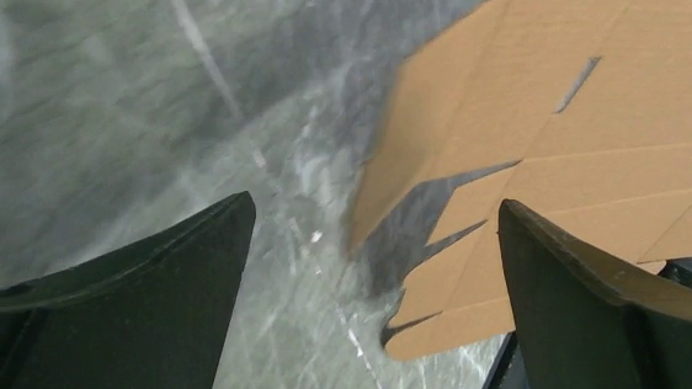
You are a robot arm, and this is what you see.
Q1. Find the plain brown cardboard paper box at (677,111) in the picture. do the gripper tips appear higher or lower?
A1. The gripper tips are lower in the picture.

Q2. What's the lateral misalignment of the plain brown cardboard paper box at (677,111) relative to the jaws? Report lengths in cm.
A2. My estimate is 13.6 cm to the right.

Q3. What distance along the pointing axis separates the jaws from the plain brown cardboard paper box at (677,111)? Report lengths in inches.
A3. 2.9 in more.

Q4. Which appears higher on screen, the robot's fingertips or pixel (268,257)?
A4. The robot's fingertips are higher in the photo.

